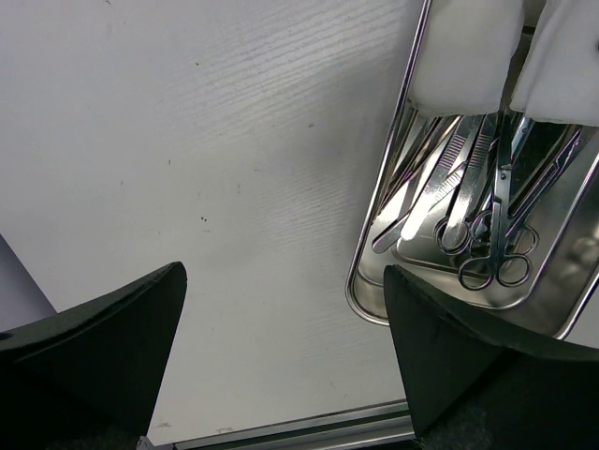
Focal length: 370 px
Checking: how far is the scissors at column 498, row 257 from my camera right now?
The distance from the camera to the scissors at column 498, row 257 is 27 centimeters.
The scissors at column 498, row 257 — left of the gripper or not? (Y/N)
N.
